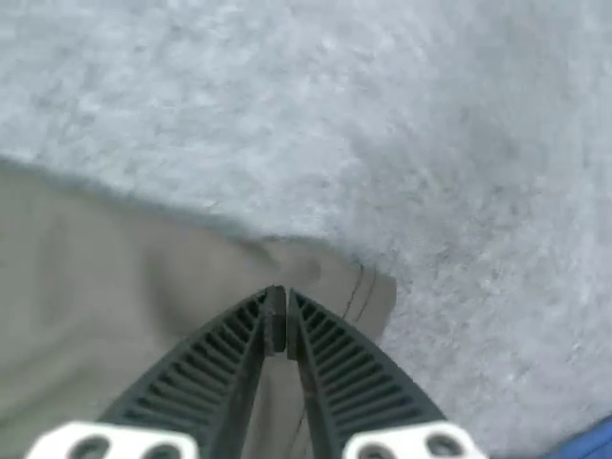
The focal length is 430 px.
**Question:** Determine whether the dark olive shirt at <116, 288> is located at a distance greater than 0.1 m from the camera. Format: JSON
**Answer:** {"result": true}

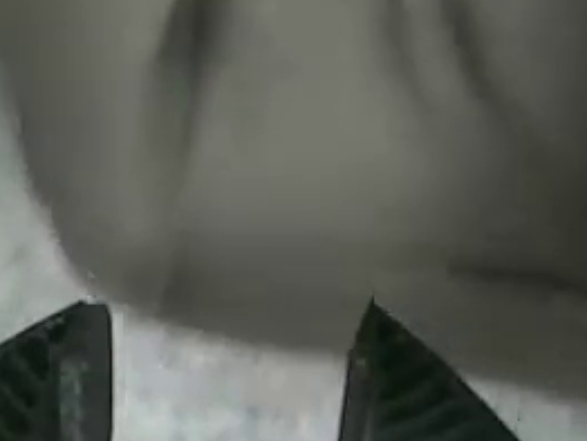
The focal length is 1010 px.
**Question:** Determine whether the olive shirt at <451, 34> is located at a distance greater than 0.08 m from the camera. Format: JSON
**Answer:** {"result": true}

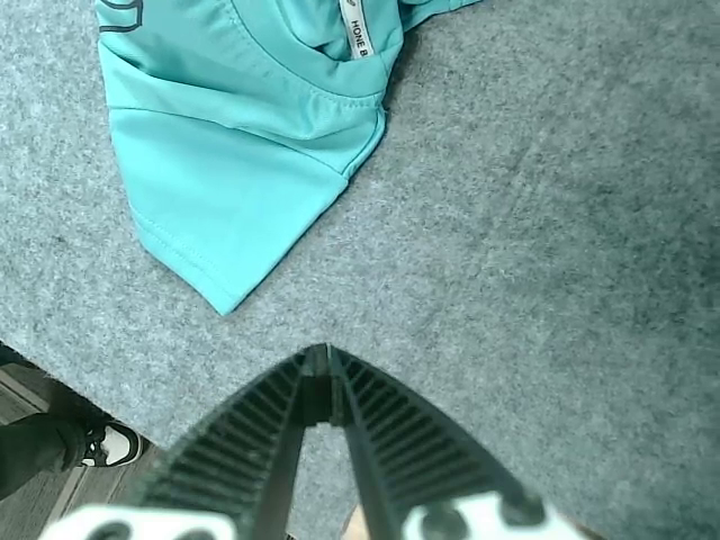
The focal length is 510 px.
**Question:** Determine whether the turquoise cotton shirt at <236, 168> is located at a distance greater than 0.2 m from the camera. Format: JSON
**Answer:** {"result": true}

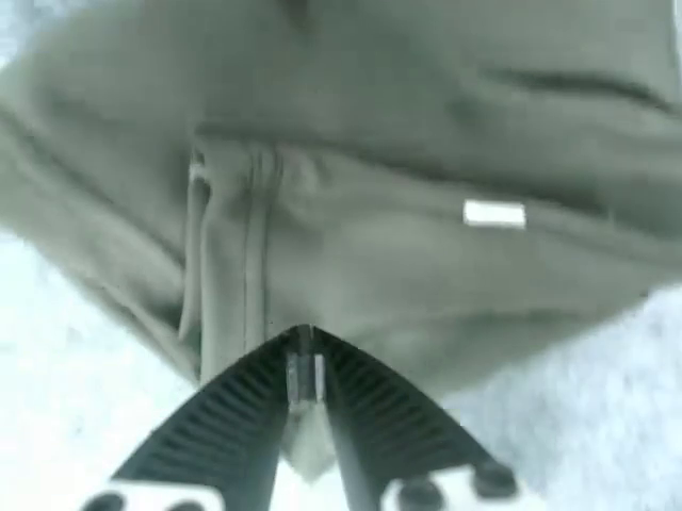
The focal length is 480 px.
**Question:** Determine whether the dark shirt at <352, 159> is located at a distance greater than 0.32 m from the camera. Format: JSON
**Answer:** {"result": false}

